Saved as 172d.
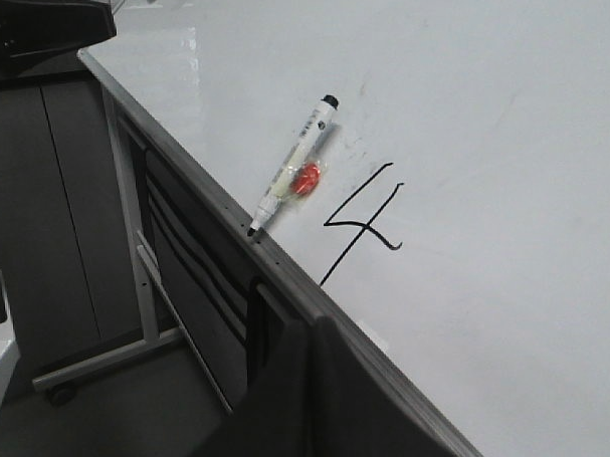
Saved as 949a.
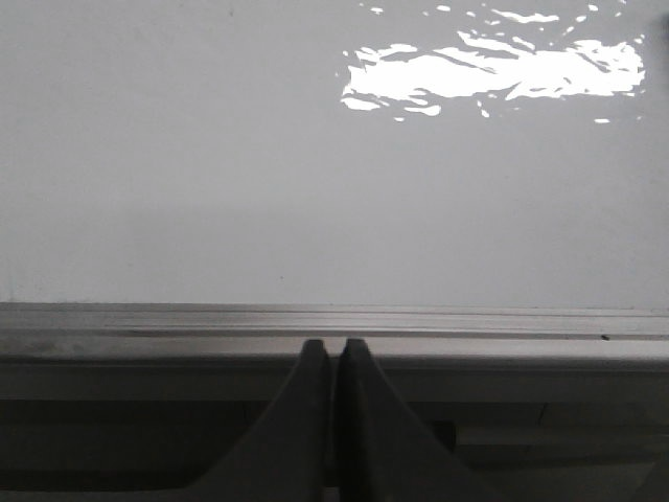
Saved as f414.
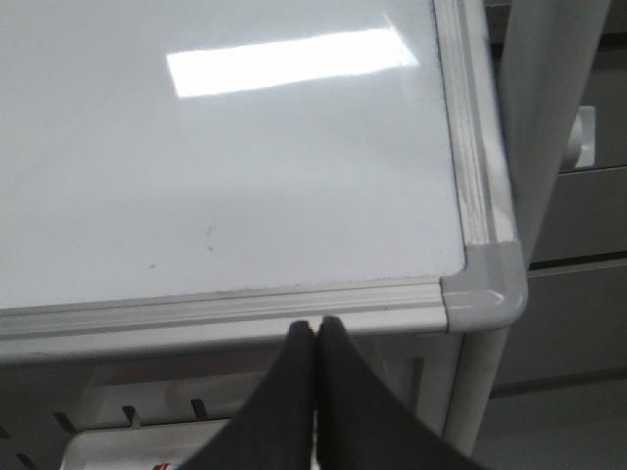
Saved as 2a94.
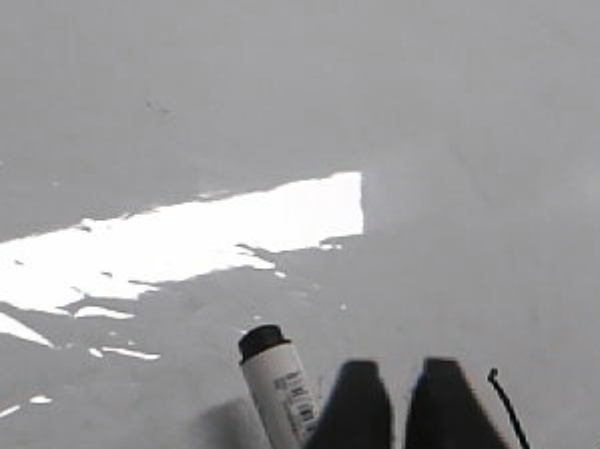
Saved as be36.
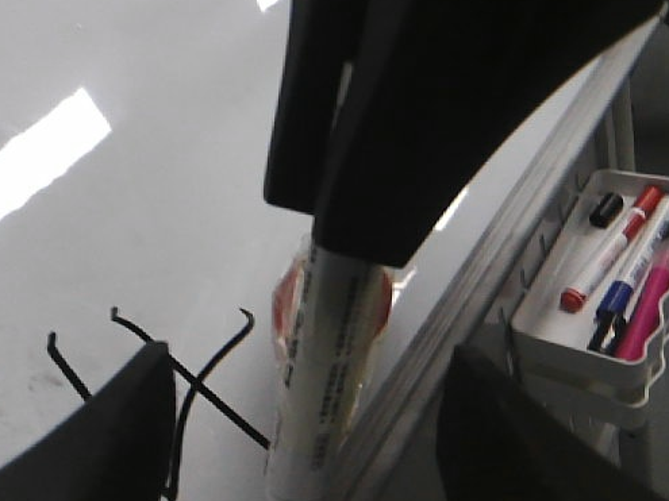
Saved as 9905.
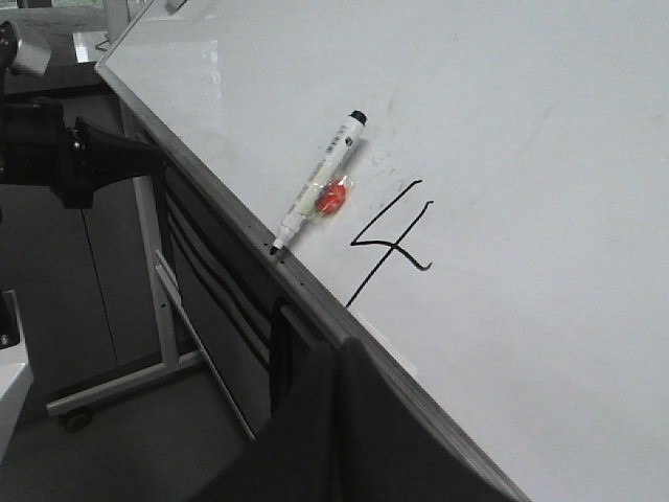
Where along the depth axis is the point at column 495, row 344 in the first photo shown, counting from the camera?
That's 267 millimetres.

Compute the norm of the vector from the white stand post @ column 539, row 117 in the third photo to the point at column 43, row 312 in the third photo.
I'd say 187 millimetres.

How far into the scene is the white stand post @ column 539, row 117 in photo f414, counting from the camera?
Approximately 167 millimetres.

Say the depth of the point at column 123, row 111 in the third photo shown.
Roughly 190 millimetres from the viewpoint.

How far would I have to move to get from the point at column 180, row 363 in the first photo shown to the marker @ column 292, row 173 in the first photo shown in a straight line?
The distance is about 1136 millimetres.

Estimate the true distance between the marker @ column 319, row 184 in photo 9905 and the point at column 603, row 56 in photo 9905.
Just about 205 millimetres.

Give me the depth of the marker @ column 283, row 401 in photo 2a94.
It's 286 millimetres away.

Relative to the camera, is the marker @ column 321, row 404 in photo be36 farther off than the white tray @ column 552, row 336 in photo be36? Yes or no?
No

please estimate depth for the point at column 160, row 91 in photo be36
287 millimetres.

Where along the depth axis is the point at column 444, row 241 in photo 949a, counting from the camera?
I'd say 190 millimetres.

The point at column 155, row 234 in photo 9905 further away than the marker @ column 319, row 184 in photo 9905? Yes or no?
Yes

